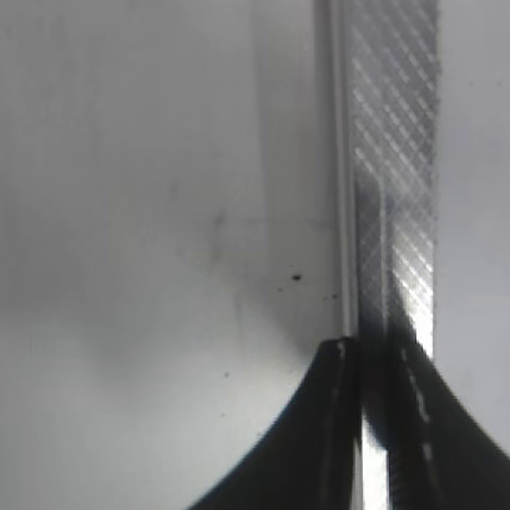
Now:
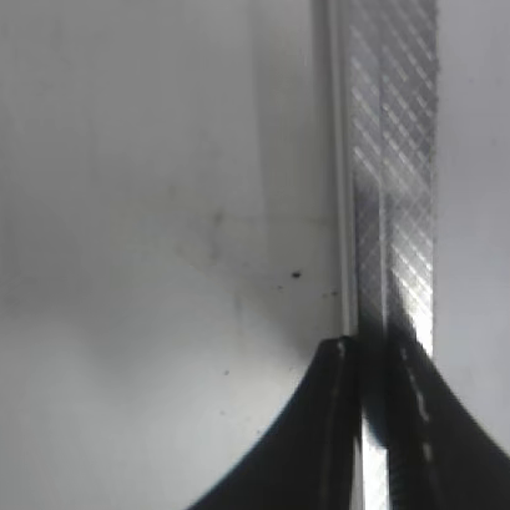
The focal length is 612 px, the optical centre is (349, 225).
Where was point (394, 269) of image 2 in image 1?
[395, 271]
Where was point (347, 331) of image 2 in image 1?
[347, 332]
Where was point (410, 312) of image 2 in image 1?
[411, 313]
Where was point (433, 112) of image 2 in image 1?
[434, 114]
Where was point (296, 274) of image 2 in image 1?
[296, 277]
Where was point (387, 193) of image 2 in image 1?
[387, 195]
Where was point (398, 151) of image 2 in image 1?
[399, 152]
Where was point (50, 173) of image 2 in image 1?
[52, 174]
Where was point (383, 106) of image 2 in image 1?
[384, 107]
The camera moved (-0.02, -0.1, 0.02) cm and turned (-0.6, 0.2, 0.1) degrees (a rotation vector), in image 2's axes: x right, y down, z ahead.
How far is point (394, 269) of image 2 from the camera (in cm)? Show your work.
Same point in image 1: (395, 271)
Lens distortion: small
With the camera's turn undone = (395, 271) rotated by (0.6, -0.2, -0.1) degrees = (393, 264)
Parallax in y = 264 - 269 = -5 px, too small to triangulate
Estimated depth: about 11.2 cm
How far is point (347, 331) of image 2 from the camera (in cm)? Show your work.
Same point in image 1: (347, 332)
Lens distortion: small
With the camera's turn undone = (347, 332) rotated by (0.6, -0.2, -0.1) degrees = (345, 325)
Parallax in y = 325 - 331 = -6 px, too small to triangulate
Estimated depth: about 12.3 cm
